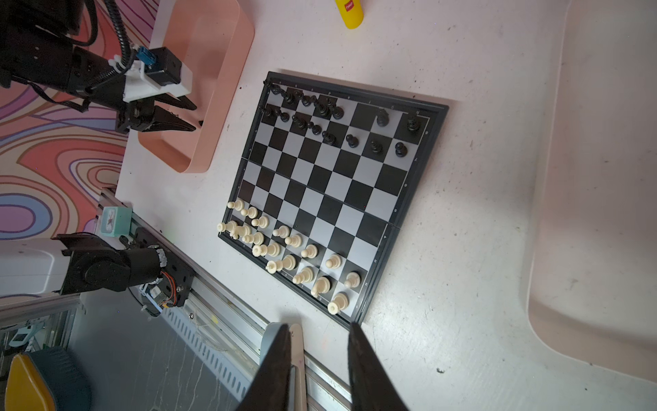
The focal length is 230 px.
<question>From the camera's view, if a tape measure were pulled out from the black pawn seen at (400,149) to reach the gripper, which way would it extend, left or right?</question>
<answer>left</answer>
<question>Which direction, right or left, in the camera's frame, would you tell someone to slide the black pawn so it sits level with the gripper side to side?</question>
<answer>left</answer>
<question>Should someone push the black chessman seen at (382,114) rightward, as the camera sees it, to bring it within the gripper's reach?</question>
<answer>no</answer>
